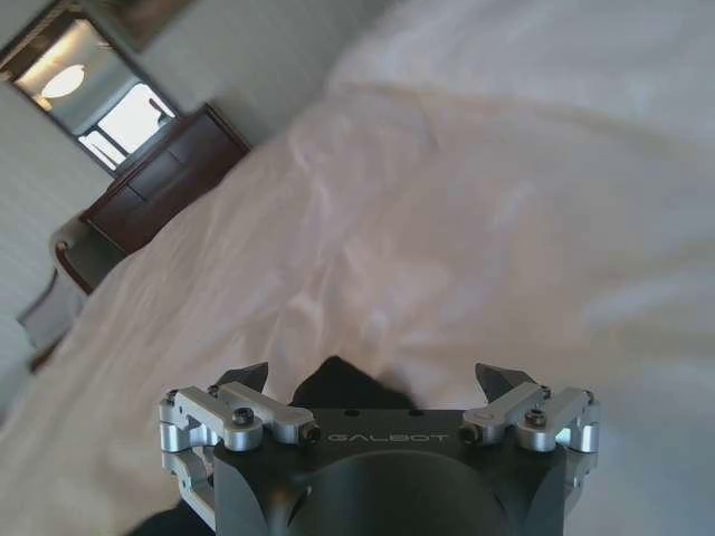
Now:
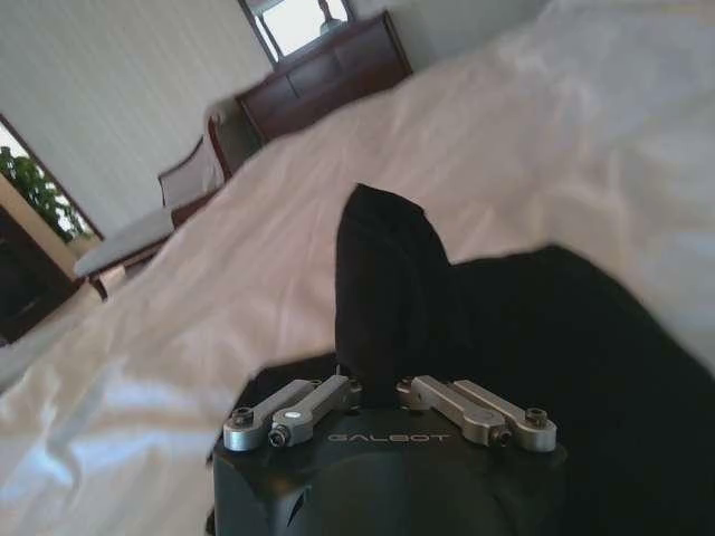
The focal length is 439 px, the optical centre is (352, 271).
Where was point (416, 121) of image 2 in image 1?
[222, 228]
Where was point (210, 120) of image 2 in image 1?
[57, 248]
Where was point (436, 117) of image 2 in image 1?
[234, 224]
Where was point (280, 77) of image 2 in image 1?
[121, 187]
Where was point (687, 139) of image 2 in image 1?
[370, 237]
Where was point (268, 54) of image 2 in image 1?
[103, 166]
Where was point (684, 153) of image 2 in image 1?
[366, 253]
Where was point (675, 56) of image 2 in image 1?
[378, 149]
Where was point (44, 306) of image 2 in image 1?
out of view
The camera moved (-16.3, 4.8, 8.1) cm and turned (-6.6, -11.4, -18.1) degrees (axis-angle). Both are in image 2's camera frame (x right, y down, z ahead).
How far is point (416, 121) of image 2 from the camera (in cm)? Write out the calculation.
In image 1: (222, 228)
Lens distortion: small
Without the rotation = (222, 228) rotated by (6.6, 11.4, 18.1) degrees = (337, 155)
Shift in x = 337 − 416 = -79 px
Pixels from centre = 337 − 352 = -15 px
Depth = (focal length × move right − pixels from centre × move ahead) / shift = (439 × (-16.3) − (-15) × 8.1) / (-79) = (-7155.7 − (-121.5)) / (-79) = -7034.2 / (-79) = 89.0 cm
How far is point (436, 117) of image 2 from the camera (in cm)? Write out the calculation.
In image 1: (234, 224)
Lens distortion: small
Without the rotation = (234, 224) rotated by (6.6, 11.4, 18.1) degrees = (349, 154)
Shift in x = 349 − 436 = -87 px
Pixels from centre = 349 − 352 = -3 px
Depth = (focal length × move right − pixels from centre × move ahead) / shift = (439 × (-16.3) − (-3) × 8.1) / (-87) = (-7155.7 − (-24.3)) / (-87) = -7131.4 / (-87) = 82.0 cm
